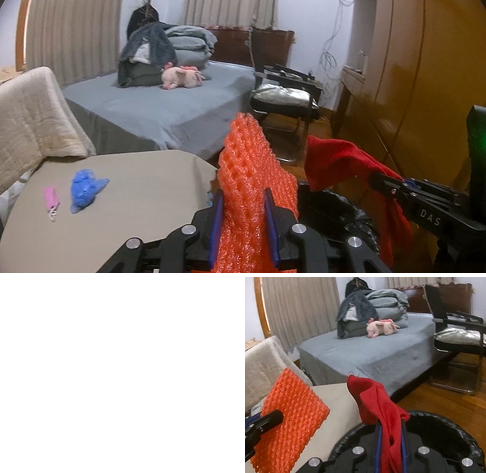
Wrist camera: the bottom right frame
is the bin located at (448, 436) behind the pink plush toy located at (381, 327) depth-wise No
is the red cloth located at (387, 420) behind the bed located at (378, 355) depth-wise No
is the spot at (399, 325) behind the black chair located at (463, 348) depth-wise Yes
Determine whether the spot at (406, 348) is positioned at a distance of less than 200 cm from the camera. Yes
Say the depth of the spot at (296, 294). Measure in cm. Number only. 208.1
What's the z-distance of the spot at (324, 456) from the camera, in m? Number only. 0.313
